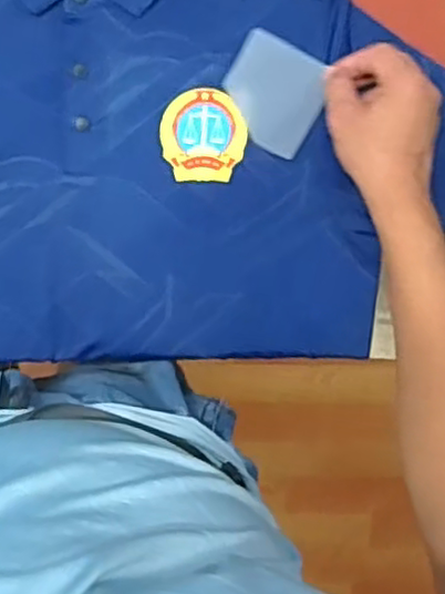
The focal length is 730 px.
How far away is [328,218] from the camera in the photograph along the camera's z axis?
657 mm

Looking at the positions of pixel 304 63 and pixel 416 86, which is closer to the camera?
pixel 416 86

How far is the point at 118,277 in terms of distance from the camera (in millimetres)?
636

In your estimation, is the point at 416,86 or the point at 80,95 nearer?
the point at 416,86

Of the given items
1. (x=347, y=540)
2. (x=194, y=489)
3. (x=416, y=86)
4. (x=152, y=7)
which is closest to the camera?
(x=194, y=489)

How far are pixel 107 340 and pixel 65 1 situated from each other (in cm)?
29.1

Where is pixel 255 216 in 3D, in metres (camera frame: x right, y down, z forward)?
(0.029, -0.072, 0.651)

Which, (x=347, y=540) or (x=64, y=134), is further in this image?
(x=347, y=540)

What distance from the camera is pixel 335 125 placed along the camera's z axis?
0.57 metres

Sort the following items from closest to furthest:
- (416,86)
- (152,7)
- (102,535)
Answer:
(102,535) → (416,86) → (152,7)

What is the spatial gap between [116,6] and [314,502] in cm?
118.2

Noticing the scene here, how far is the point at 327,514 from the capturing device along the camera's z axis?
1.53m

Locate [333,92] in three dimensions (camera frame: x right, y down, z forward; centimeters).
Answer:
(8.9, -16.5, 59.2)

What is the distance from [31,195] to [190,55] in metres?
0.18

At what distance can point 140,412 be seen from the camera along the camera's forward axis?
517mm

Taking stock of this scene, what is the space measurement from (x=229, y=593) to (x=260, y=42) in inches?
18.00

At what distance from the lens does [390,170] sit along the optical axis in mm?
540

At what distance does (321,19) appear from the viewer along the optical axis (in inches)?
25.35

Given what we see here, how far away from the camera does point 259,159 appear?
63.9 cm

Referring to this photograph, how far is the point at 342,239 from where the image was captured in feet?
2.17

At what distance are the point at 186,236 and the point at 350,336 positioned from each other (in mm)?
176

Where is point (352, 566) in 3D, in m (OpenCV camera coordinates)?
(0.258, 0.538, 1.486)

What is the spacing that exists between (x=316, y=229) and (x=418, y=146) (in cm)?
13.6
